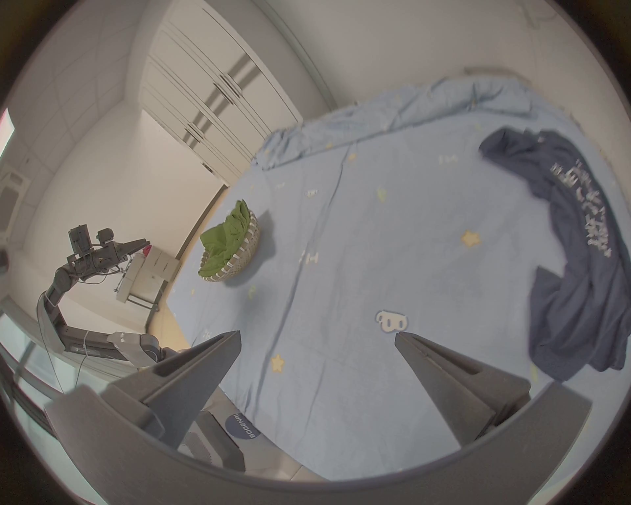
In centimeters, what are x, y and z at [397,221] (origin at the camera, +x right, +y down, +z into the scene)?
(17.1, -6.5, 32.7)

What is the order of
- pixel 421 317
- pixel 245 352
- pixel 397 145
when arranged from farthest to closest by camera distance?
pixel 397 145
pixel 245 352
pixel 421 317

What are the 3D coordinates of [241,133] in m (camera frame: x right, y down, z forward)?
(-0.686, -1.108, 1.314)

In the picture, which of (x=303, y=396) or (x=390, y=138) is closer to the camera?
(x=303, y=396)

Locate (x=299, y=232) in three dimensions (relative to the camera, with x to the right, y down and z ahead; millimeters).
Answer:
(-42, -55, 465)

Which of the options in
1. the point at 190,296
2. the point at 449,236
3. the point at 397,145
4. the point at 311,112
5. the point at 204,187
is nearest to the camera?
the point at 449,236

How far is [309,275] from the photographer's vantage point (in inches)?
14.74

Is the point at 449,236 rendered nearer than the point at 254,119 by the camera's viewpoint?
Yes

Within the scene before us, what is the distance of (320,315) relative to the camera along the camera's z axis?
31.2cm

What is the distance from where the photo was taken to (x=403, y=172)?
1.254 ft

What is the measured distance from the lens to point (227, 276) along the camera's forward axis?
0.468 m

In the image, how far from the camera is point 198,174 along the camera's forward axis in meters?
2.643

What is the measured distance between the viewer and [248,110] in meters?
1.075

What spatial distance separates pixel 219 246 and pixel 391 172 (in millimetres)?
595

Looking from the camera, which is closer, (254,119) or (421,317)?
(421,317)

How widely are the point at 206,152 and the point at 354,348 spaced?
237.9cm

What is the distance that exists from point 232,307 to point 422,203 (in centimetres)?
55.8

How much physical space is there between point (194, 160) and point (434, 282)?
375.8 cm

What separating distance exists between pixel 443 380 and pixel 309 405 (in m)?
0.281

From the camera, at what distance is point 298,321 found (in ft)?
1.077

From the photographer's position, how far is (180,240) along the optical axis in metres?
2.670

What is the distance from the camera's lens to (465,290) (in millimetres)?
203

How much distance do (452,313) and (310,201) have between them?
0.457 m
